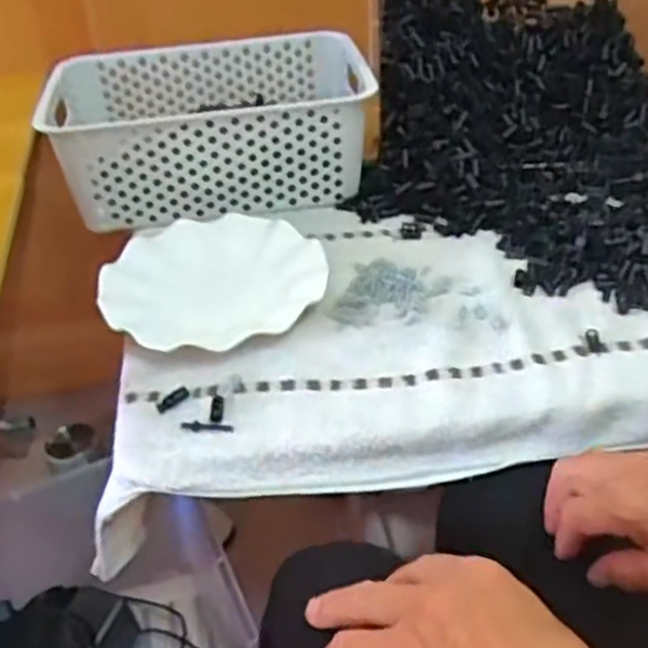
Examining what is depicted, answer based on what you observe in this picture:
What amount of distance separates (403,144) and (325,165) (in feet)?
0.275

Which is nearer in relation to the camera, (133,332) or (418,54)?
(133,332)

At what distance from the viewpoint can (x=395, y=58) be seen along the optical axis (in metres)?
0.746

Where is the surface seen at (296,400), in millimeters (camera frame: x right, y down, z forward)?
(-19, 53, 526)

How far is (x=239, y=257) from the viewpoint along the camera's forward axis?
0.657m

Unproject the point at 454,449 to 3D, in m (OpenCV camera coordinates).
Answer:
(0.089, 0.086, 0.517)

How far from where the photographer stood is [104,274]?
0.631 metres

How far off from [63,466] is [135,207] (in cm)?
32.7

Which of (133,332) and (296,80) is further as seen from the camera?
(296,80)

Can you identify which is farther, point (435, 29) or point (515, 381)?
point (435, 29)

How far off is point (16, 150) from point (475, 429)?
58.6 cm

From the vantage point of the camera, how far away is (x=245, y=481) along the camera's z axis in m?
0.494

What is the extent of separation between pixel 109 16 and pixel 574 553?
863mm

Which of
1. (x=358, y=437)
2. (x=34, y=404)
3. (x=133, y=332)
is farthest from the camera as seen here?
(x=34, y=404)

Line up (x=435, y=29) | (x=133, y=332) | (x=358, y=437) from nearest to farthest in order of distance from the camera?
(x=358, y=437), (x=133, y=332), (x=435, y=29)

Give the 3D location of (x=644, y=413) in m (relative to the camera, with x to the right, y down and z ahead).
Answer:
(0.222, 0.062, 0.525)

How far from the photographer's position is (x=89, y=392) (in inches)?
48.63

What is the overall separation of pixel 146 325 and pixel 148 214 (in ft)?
0.583

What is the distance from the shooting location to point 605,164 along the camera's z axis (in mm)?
750

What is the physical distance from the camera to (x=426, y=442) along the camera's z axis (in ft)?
1.668

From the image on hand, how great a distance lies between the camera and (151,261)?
0.651 metres

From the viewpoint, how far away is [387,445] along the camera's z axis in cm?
50.4

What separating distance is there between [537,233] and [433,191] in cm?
10.3
